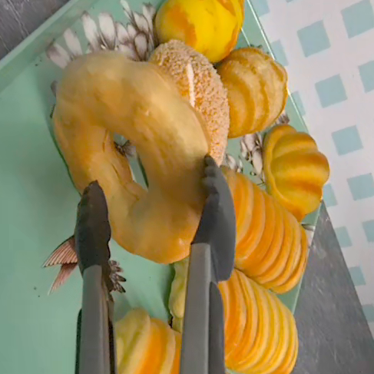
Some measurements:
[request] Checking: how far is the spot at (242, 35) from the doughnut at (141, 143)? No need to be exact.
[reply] about 14 inches
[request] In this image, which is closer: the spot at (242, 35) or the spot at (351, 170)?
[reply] the spot at (242, 35)
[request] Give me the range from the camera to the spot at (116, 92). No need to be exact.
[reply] about 9 inches
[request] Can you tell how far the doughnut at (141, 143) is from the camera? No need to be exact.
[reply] about 9 inches
